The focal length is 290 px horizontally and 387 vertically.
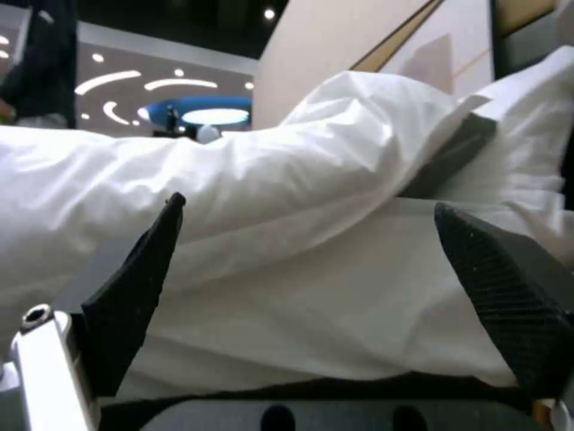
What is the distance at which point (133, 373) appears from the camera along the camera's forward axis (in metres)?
0.33

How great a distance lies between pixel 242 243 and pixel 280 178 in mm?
75

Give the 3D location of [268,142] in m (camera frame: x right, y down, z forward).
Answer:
(-0.023, -0.070, 0.366)

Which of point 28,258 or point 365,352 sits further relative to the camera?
point 365,352

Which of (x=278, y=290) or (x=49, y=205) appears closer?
(x=49, y=205)

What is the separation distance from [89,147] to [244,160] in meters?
0.15

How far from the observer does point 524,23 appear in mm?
506

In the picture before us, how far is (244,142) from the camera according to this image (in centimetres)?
35.7

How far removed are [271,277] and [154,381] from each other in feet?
0.55

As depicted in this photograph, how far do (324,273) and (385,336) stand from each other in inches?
4.72

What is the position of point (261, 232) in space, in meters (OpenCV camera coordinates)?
(-0.031, 0.015, 0.355)

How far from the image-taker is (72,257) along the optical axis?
10.21 inches

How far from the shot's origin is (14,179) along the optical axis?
23.7 centimetres

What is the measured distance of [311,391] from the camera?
0.45 meters

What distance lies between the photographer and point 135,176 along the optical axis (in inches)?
11.01

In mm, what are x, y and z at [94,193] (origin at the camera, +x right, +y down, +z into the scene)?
(-172, -15, 257)

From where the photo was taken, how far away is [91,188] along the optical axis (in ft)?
0.84

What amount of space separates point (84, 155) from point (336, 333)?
0.34 metres

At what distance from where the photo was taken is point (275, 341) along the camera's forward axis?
1.274 ft

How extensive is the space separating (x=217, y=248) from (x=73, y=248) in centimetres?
13.5

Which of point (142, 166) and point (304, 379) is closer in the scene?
point (142, 166)
